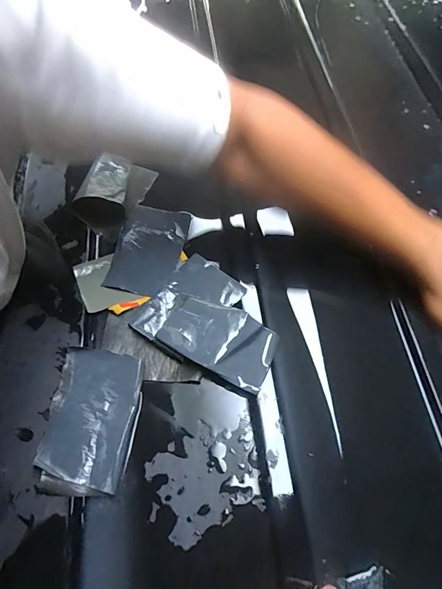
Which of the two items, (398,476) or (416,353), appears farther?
(416,353)

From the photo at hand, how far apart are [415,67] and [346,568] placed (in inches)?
26.93

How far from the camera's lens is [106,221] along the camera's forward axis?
1.373ft

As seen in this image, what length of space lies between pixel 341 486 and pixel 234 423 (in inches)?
4.32

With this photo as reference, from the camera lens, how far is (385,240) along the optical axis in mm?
342

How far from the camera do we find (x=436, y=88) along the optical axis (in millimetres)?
534

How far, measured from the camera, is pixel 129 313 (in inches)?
14.78

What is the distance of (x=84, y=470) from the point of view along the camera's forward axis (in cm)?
30.0

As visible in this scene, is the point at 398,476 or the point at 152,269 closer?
the point at 398,476

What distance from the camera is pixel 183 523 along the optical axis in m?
0.293

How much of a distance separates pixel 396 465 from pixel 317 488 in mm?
81

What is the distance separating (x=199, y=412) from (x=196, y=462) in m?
0.043

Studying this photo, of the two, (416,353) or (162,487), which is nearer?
(162,487)

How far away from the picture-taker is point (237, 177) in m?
0.336

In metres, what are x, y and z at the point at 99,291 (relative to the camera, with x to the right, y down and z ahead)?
(-0.132, -0.003, 0.380)

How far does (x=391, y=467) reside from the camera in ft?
1.072

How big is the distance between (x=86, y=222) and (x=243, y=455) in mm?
310

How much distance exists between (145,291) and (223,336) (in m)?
0.107

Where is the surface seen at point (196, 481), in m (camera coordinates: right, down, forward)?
(-0.022, 0.164, 0.308)

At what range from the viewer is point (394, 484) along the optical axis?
12.56 inches

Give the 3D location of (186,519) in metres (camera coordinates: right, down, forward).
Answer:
(-0.029, 0.189, 0.294)
